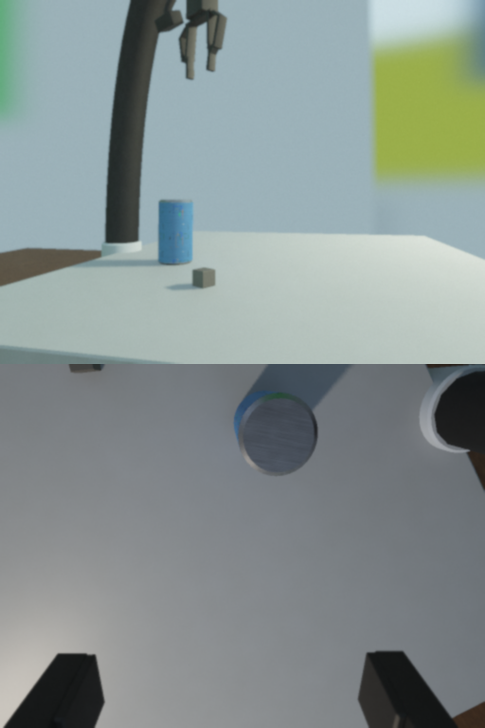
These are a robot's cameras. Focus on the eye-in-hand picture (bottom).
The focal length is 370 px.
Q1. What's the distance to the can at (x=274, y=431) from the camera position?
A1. 29.8 centimeters

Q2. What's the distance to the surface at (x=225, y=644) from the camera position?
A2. 52.9 centimeters

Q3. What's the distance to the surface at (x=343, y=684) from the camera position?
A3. 57.1 centimeters

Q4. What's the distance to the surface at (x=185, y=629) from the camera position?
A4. 51.5 centimeters

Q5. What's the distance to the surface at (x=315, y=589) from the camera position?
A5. 50.1 centimeters

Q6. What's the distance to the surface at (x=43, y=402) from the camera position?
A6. 39.2 centimeters

